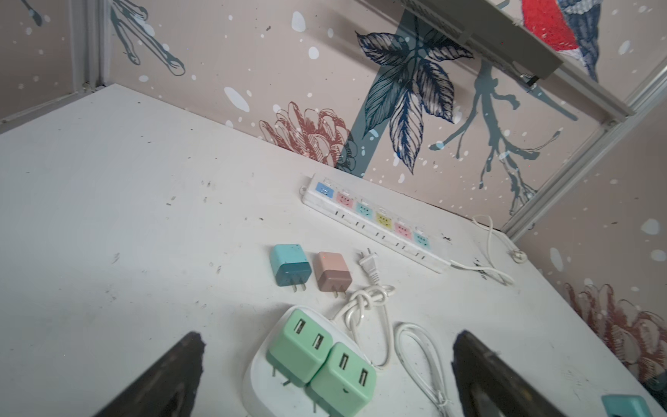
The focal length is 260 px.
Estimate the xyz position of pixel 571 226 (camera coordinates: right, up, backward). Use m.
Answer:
(0.675, -0.046, -0.759)

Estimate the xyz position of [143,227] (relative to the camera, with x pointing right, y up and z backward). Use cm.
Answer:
(-22.1, -2.0, -29.5)

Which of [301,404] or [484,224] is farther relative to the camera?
[484,224]

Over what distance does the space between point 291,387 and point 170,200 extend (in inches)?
10.50

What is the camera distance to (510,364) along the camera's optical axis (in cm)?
41.2

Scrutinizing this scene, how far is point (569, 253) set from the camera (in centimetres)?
74.6

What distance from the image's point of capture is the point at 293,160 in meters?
0.587

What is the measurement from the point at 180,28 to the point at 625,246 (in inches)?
43.27

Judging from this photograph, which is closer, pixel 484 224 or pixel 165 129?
pixel 165 129

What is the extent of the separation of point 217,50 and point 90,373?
539 mm

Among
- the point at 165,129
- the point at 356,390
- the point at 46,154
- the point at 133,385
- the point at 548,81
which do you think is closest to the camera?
the point at 133,385

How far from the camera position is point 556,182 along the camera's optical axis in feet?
2.630

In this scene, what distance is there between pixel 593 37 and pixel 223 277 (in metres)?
0.909

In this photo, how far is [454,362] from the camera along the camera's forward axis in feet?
0.325

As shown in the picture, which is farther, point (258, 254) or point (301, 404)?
point (258, 254)

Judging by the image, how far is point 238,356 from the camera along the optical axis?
24.7 centimetres

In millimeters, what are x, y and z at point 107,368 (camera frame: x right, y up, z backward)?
(-173, -114, -198)

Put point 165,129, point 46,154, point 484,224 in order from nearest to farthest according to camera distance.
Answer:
point 46,154 < point 165,129 < point 484,224

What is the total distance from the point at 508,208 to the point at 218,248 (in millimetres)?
902

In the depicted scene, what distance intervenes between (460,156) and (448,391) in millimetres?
587

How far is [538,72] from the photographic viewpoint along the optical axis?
47.1 cm

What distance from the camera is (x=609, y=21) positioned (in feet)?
1.920

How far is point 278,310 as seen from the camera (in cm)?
29.8
